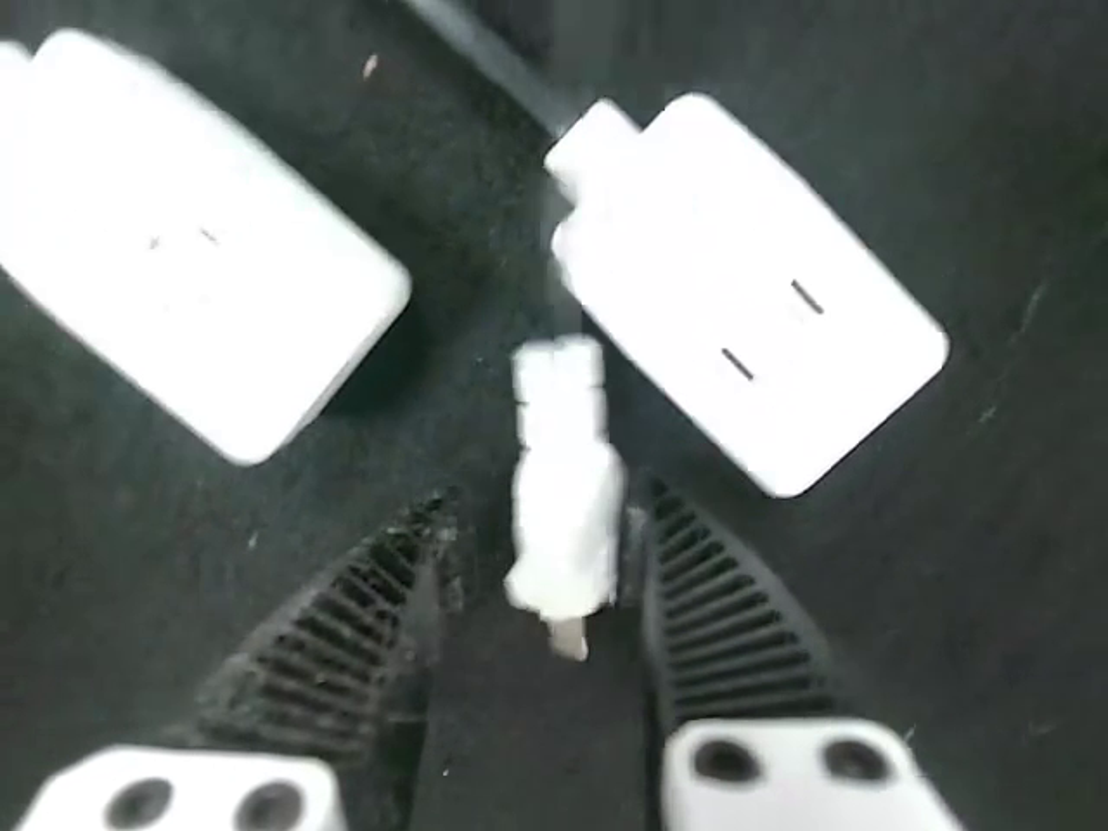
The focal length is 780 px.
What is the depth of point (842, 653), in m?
0.141
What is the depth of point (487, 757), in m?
0.144
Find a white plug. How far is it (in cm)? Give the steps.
Pixel: (698, 250)
Edges: (579, 123), (869, 432)
Size in the image = sqrt((869 - 579)^2 + (432 - 123)^2) = 424 px
Actual size: about 5.3 cm
Distance from the camera = focal length * actual size / size in the image = 780 * 5.3 / 424 = 9.8 cm
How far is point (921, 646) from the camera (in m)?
0.141
